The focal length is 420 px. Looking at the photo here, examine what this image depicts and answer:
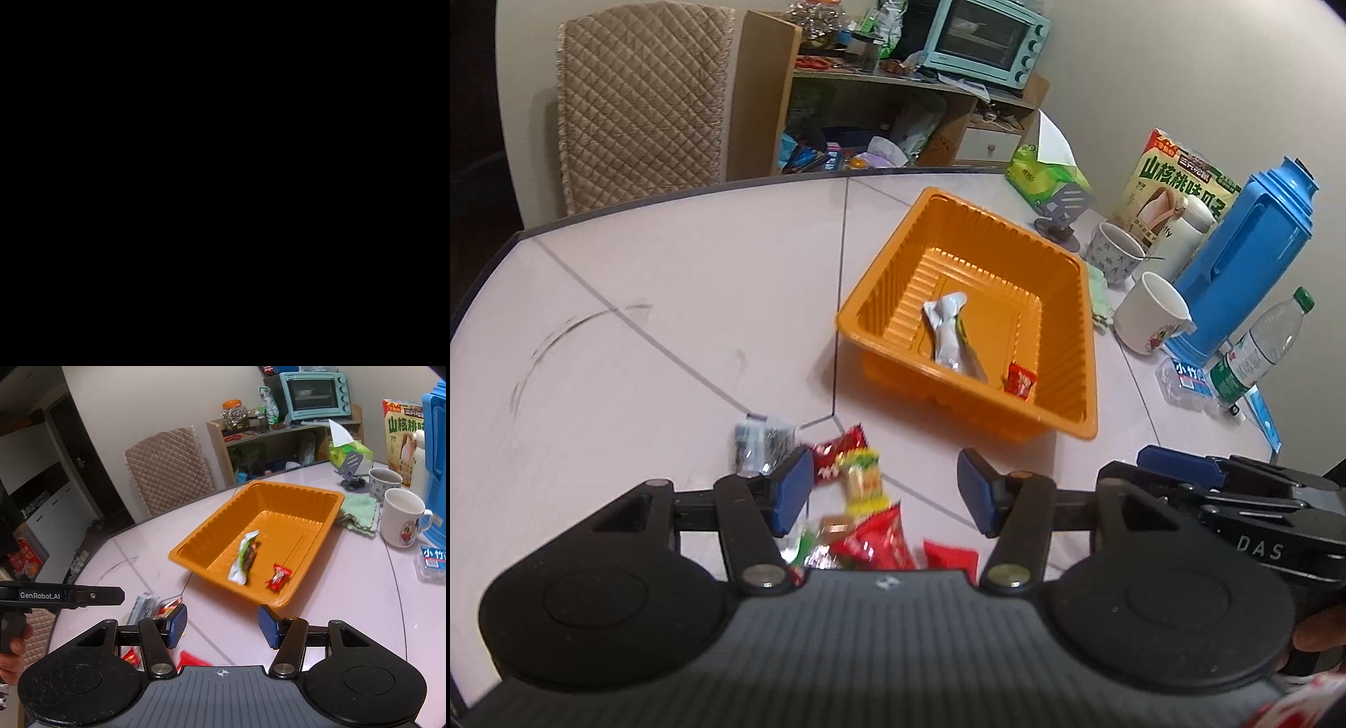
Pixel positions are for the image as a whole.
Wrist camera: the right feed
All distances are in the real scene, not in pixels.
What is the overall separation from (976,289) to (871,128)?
43.66 inches

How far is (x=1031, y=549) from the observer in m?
0.067

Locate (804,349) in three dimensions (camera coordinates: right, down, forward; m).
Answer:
(-0.072, -0.004, 0.353)

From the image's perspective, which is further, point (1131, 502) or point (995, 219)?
point (995, 219)

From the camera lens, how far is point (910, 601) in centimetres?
5.5

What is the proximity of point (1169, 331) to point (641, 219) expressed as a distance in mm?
652

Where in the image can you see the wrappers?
(865, 504)

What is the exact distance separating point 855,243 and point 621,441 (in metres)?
0.326

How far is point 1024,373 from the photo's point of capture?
37.4cm

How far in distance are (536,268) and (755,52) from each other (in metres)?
0.880

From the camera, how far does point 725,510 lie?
8.2cm

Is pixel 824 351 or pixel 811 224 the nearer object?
pixel 824 351

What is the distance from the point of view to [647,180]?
0.876 metres

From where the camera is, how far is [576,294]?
31.8 cm

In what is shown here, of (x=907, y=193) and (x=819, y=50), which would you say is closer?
(x=907, y=193)

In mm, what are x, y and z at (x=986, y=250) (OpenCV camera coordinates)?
(118, -124, 482)

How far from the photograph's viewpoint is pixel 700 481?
0.850 ft

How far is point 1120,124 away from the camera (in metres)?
0.977
